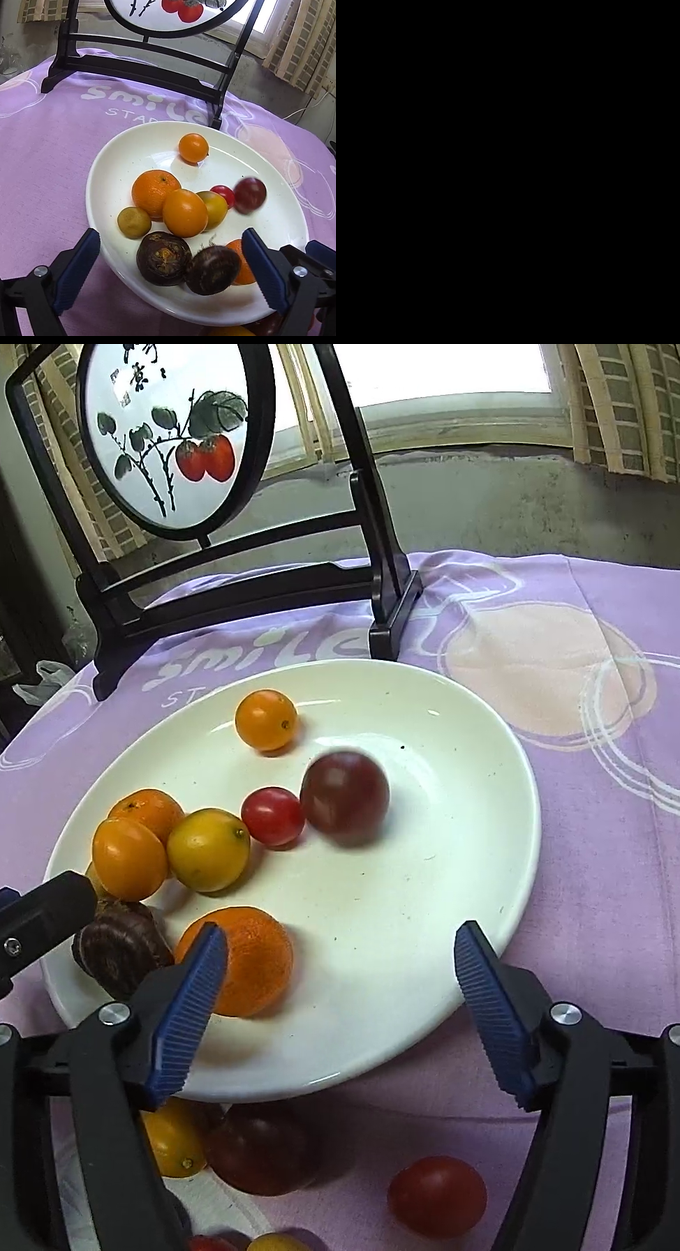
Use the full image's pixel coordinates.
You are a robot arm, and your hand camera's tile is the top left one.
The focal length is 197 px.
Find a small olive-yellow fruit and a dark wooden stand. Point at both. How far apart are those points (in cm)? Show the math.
Small olive-yellow fruit: pixel (134, 222), depth ≈ 15.2 cm
Dark wooden stand: pixel (141, 73), depth ≈ 35.4 cm
Offset across the image ≈ 24.8 cm
Depth offset = 35.4 − 15.2 = 20.2 cm
Distance = √(offset across the image² + depth offset²) = √(24.8² + 20.2²) = 32.0 cm
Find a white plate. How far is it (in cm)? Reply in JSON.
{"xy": [115, 173], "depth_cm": 20.3}
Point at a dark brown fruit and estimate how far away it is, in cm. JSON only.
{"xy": [212, 269], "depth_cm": 11.6}
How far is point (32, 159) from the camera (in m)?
0.193
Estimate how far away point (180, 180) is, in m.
0.236
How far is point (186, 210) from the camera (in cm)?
14.6
